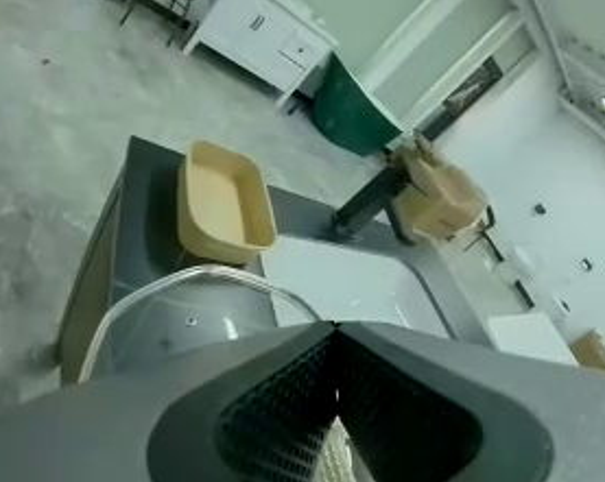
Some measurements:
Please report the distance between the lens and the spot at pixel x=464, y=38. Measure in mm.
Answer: It's roughly 3129 millimeters from the lens.
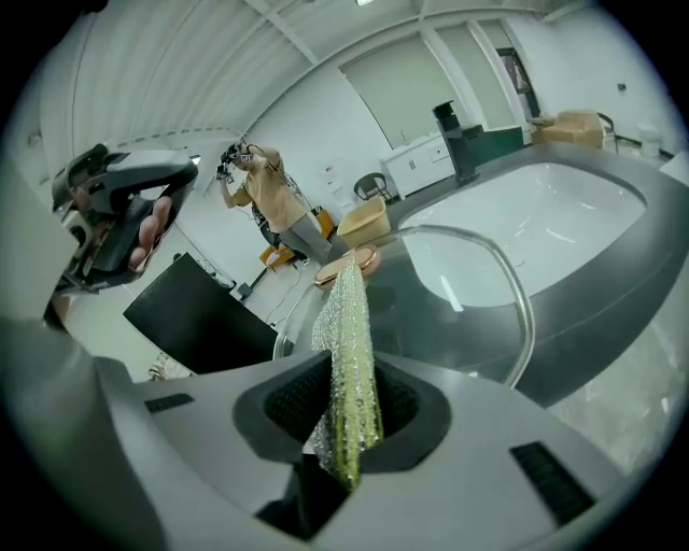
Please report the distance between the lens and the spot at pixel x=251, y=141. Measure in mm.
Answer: It's roughly 2381 millimeters from the lens.
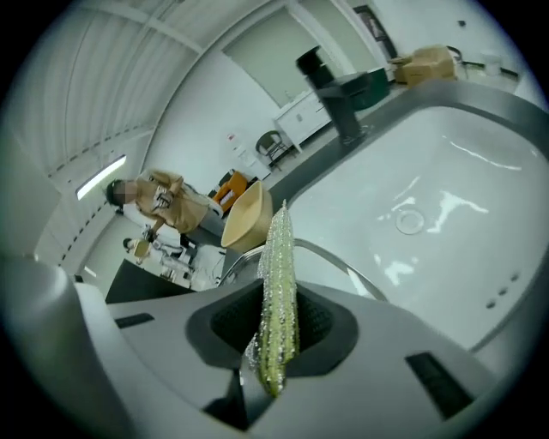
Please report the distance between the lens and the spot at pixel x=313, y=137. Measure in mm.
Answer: It's roughly 2265 millimeters from the lens.
